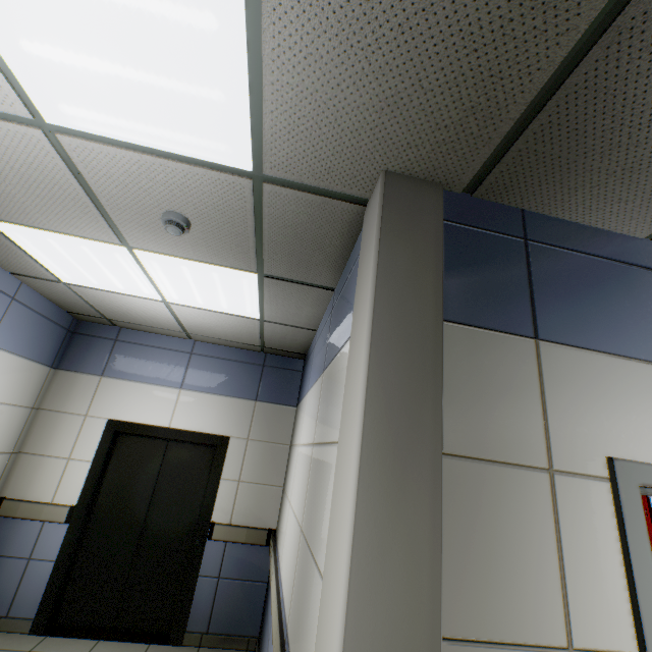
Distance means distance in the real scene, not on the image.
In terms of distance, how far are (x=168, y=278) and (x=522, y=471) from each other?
2.83 meters

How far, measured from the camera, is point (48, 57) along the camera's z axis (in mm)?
1229

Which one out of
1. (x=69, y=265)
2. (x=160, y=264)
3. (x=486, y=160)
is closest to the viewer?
(x=486, y=160)

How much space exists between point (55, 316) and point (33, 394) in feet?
3.12

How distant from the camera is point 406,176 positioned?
150 cm

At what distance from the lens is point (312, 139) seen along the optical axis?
1397 millimetres

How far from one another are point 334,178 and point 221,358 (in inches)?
139

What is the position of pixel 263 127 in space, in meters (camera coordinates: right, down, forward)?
(-0.27, -0.84, 1.38)

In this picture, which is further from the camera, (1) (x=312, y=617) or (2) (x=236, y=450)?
(2) (x=236, y=450)

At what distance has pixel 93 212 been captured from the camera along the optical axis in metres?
2.10

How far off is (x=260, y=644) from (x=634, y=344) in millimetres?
4068

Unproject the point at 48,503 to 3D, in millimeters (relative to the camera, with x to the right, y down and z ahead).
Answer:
(-3097, 1983, 3637)

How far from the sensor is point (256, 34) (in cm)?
108

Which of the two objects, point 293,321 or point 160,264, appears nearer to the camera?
point 160,264

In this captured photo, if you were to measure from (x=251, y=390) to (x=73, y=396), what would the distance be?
2.17 meters

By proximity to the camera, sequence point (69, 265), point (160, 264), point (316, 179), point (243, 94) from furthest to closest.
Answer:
1. point (69, 265)
2. point (160, 264)
3. point (316, 179)
4. point (243, 94)

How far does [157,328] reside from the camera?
429cm

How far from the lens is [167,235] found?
223cm

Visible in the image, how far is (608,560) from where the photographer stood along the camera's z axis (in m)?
1.09

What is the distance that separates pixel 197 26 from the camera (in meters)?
1.07

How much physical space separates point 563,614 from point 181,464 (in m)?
4.13

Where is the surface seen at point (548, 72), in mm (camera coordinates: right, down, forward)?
(723, -822, 1059)
